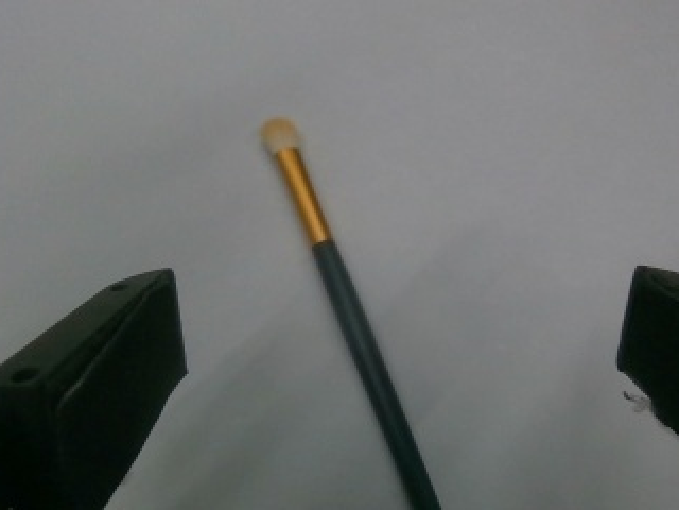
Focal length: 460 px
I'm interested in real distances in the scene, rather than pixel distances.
How far is it from point (474,243) over to point (618,205)?
5.6 cm

Q: distance between point (412,489) and point (484,362)?
4.0 cm

I want to know how far point (618,205) is from the camera.
15.6 cm

How far does the camera sit from point (474,243)?
14.7 cm

